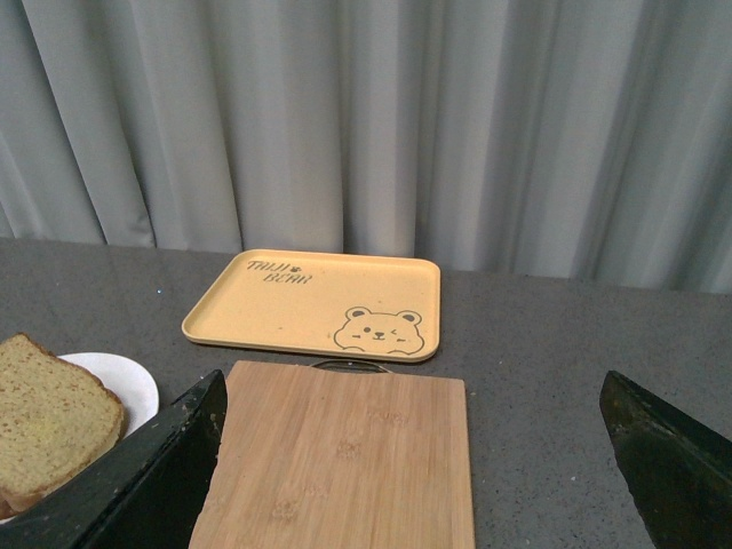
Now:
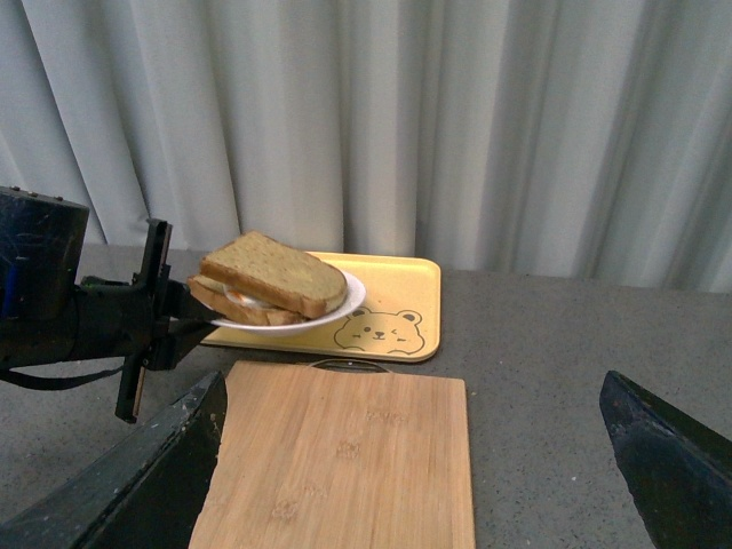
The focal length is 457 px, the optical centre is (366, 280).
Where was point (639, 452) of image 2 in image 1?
on the gripper
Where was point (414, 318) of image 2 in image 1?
[414, 318]
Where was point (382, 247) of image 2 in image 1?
[381, 248]
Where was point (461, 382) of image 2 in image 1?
[461, 382]
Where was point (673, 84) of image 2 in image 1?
[671, 85]
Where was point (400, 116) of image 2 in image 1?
[400, 117]
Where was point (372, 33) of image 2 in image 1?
[372, 34]
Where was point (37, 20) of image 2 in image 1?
[37, 20]
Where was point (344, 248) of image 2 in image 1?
[344, 249]
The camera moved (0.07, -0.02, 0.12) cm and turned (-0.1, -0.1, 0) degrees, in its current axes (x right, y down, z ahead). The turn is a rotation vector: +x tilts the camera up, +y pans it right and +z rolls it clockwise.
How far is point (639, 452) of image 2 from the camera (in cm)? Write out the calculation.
Match in image 1: it moves with the camera, so can't triangulate
Depth by eye ~ 8.7 cm
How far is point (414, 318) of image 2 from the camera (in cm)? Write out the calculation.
Match in image 1: (414, 318)
Lens distortion: small
Corrected for the turn = (414, 318) rotated by (0.1, 0.1, 0) degrees = (415, 317)
Parallax in x = 415 - 414 = 1 px, too small to triangulate
Depth by eye ~ 57.7 cm
